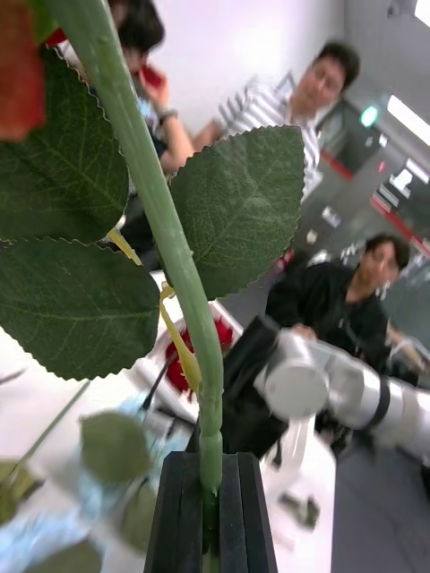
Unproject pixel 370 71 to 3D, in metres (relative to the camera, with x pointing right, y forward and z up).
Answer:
(1.944, 4.294, 2.668)

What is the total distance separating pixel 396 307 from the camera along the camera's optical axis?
4883 millimetres

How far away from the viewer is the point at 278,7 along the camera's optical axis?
295.2 centimetres

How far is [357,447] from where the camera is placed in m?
2.985

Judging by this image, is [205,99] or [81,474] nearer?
[81,474]

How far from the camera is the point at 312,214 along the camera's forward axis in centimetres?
548.6

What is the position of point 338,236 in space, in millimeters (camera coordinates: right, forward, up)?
(1932, 5419, 770)

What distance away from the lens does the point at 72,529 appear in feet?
1.121

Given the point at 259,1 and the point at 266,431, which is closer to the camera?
the point at 266,431

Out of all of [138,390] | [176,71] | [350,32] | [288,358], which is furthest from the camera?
[350,32]

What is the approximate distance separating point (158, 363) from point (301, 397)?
1.353 ft

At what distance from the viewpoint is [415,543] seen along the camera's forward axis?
8.127 feet

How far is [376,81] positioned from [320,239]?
7.201 feet

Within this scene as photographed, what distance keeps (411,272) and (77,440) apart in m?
5.223

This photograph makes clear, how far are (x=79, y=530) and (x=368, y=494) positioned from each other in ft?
9.251

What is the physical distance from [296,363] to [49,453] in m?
0.339

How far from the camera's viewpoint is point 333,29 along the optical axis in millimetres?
3770

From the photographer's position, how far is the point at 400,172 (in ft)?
16.449

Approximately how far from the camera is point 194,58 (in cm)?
271.8

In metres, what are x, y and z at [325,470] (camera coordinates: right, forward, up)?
(0.287, 0.890, -0.471)

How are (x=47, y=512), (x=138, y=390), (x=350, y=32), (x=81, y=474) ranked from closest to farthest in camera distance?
(x=47, y=512) < (x=81, y=474) < (x=138, y=390) < (x=350, y=32)

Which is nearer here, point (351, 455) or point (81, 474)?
point (81, 474)

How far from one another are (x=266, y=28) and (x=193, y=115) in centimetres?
96.3
